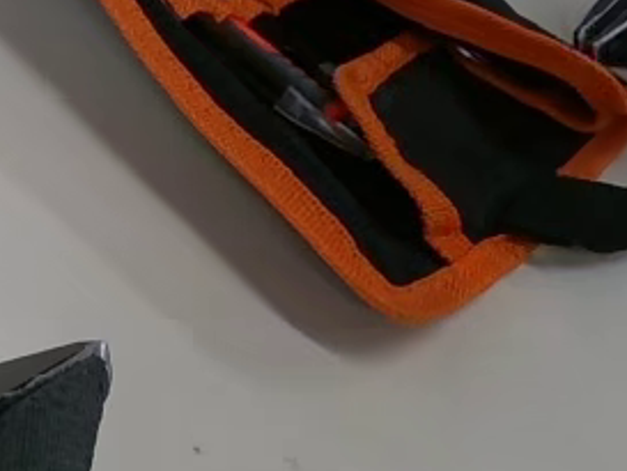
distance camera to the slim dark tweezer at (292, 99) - 8.3 in.
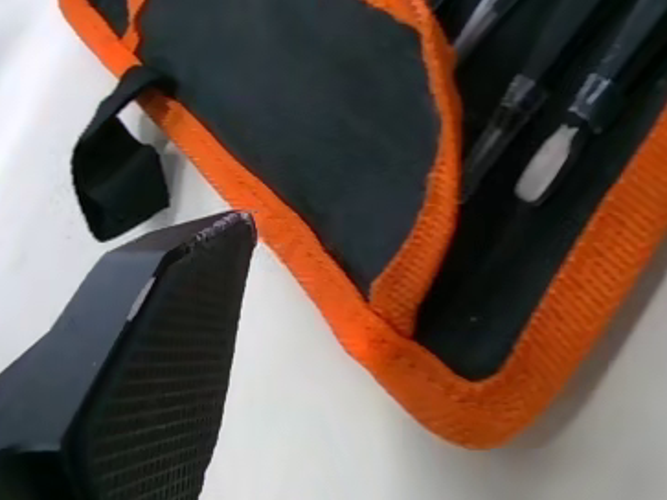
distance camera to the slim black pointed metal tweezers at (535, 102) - 4.4 in.
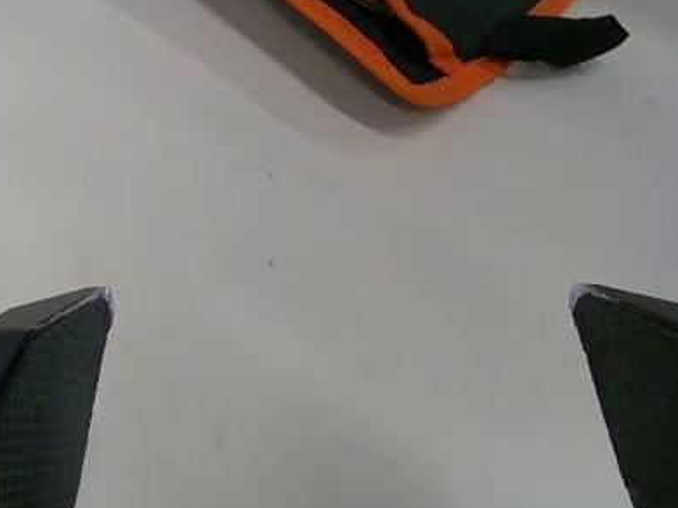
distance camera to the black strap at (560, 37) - 9.0 in.
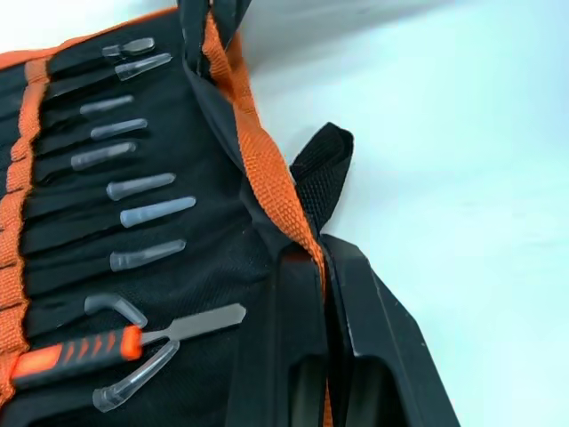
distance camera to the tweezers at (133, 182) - 5.5 in.
